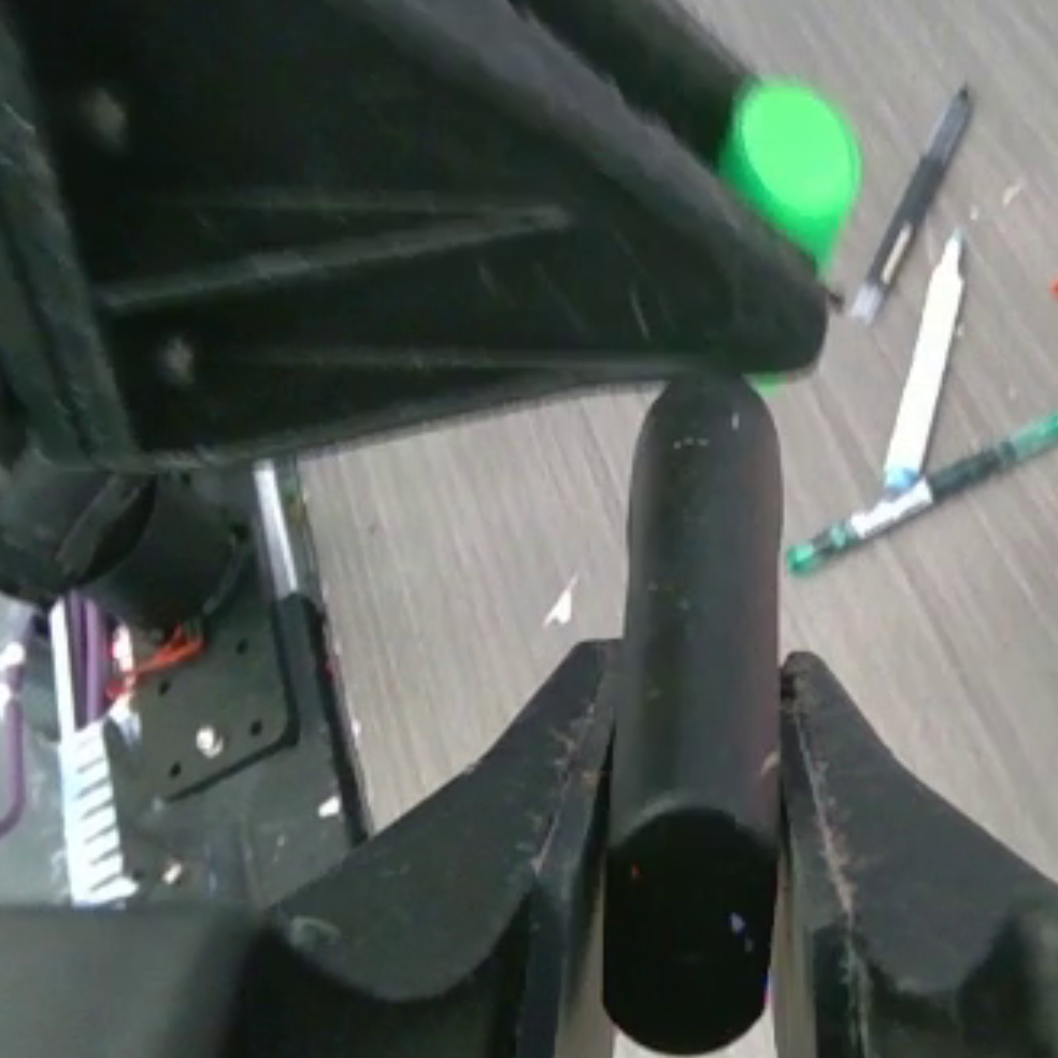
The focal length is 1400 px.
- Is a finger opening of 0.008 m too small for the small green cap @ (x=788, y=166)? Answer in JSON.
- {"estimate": true}
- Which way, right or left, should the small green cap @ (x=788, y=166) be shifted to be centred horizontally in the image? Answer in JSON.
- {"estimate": "left"}
